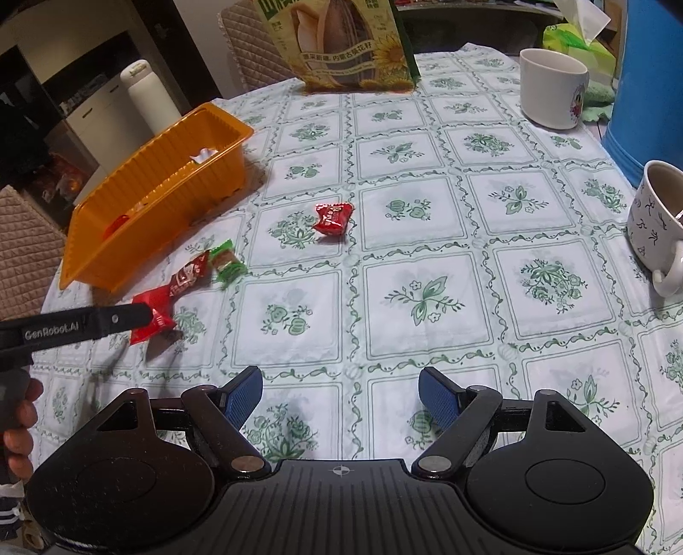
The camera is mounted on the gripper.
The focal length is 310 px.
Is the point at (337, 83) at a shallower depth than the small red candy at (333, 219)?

No

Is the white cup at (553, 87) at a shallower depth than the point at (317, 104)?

Yes

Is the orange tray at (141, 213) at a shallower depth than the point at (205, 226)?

Yes

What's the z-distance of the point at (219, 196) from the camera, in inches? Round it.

Somewhere near 13 in.

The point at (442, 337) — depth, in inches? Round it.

Maybe 8 in.

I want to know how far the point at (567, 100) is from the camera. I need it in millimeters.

The camera is 230 mm from the point at (567, 100).

